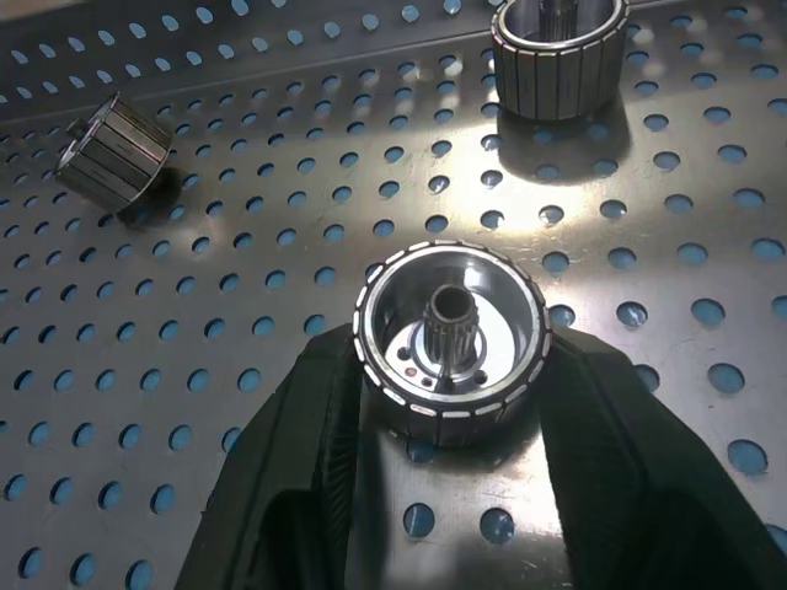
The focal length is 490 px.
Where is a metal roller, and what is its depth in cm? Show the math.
Position in the image: (558, 48)
Opposite edges: (494, 60), (621, 60)
Span in the image = 621 - 494 = 127 px
True span: about 3.6 cm
Depth = focal length * true span / span in the image = 490 * 3.6 / 127 = 13.9 cm
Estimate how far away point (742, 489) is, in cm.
8.8
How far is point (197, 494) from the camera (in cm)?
11.5
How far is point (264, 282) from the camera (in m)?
0.15
